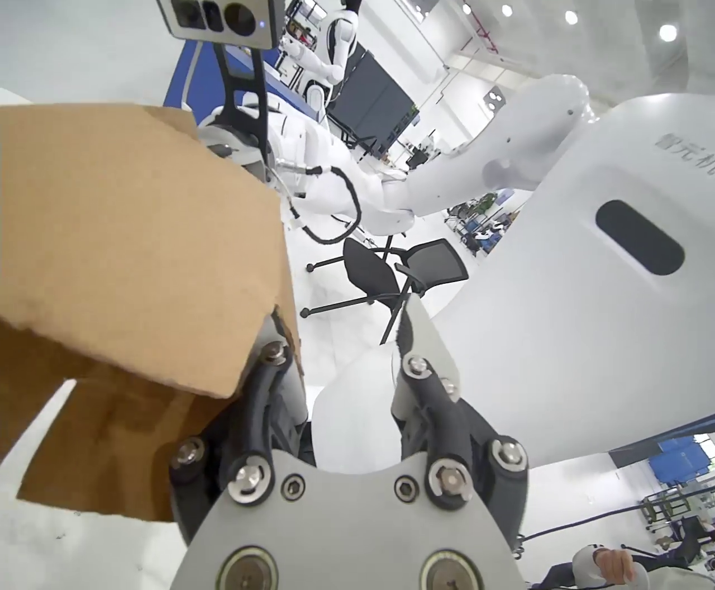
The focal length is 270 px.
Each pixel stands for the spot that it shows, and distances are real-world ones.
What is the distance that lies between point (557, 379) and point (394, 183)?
1.236 ft

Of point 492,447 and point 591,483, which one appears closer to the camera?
point 492,447

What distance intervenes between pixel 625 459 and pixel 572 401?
18.432 feet

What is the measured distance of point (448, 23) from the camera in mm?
5094

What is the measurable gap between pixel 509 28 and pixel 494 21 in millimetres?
378

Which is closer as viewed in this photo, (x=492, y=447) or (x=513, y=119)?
(x=492, y=447)

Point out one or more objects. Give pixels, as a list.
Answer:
- black chair [390,274]

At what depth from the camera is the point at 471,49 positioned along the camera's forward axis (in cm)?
531.2

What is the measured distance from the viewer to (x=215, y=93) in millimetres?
1133

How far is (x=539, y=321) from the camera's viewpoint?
0.775ft

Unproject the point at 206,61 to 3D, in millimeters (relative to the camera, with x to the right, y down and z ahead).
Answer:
(-593, -1009, 1050)

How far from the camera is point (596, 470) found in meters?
3.307

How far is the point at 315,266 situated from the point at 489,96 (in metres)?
5.909

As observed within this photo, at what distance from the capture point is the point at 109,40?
7.030ft

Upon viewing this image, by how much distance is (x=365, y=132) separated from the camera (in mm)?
4285

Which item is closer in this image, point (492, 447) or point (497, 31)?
point (492, 447)

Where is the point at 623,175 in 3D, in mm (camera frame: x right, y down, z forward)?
(205, -95, 182)

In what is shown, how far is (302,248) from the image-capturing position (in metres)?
2.061
